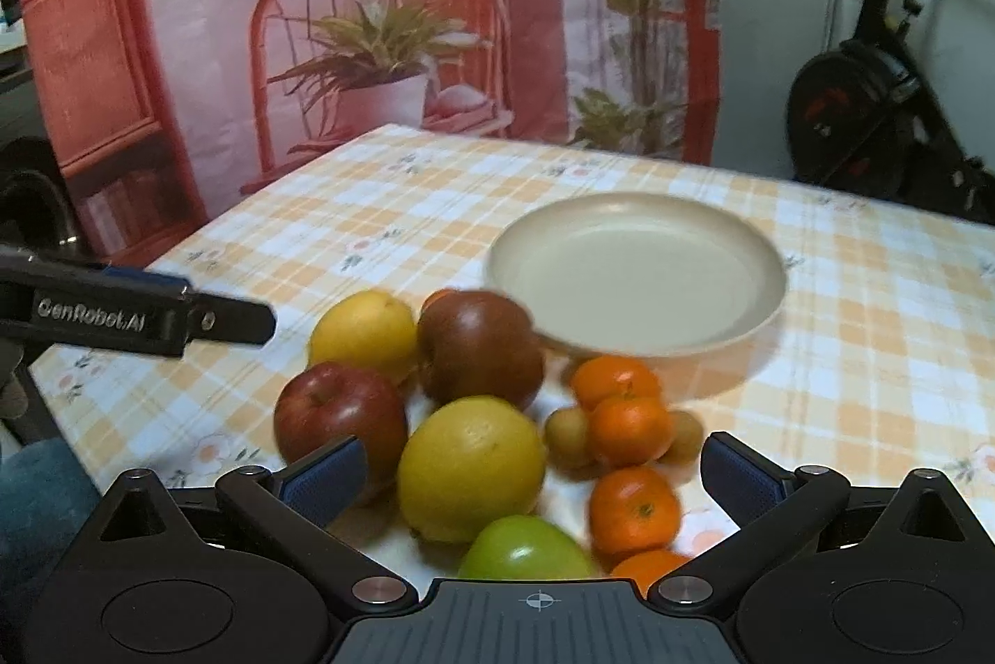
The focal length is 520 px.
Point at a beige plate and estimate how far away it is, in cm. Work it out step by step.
Pixel: (610, 273)
Edge pixels: (486, 262), (786, 286)
Apparent size = sqrt((786 - 486)^2 + (286 - 262)^2) = 301 px
True size ≈ 19.5 cm
Distance = focal length * true size / apparent size = 520 * 19.5 / 301 = 33.7 cm
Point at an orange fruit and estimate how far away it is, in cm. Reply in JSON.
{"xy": [633, 503], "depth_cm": 18.5}
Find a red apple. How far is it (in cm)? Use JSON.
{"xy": [331, 402], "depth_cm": 20.2}
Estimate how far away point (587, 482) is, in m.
0.229
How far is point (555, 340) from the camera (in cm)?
28.1
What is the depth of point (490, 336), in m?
0.231
